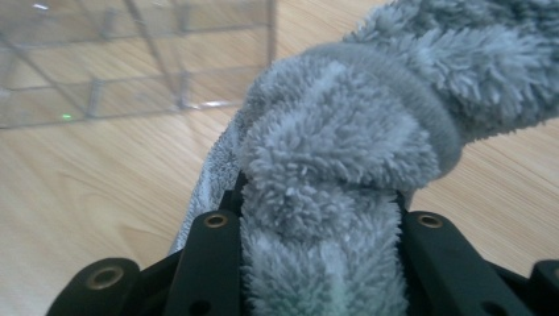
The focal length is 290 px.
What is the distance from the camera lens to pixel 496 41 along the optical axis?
67 millimetres

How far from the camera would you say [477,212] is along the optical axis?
214 mm

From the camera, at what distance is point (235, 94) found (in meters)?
0.26

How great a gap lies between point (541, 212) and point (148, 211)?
0.965 feet

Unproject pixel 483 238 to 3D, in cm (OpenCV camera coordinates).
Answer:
(14.8, 5.9, 20.5)

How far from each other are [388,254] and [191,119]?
21.4 cm

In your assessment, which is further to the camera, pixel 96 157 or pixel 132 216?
pixel 96 157

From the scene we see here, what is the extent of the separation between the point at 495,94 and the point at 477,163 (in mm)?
200

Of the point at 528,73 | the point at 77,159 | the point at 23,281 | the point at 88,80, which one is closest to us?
the point at 528,73

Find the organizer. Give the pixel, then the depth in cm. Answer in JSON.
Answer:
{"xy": [132, 66], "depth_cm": 27.3}

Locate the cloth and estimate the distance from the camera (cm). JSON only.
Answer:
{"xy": [343, 145], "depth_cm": 6.8}

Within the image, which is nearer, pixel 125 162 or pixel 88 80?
pixel 125 162

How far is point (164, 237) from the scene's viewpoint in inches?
7.98

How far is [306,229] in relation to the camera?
6.6cm

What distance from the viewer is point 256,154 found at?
0.240ft

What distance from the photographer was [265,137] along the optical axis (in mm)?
74

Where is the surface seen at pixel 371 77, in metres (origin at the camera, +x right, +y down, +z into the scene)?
(0.023, -0.020, 0.072)

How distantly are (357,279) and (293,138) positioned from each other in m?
0.04

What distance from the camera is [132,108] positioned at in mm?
252
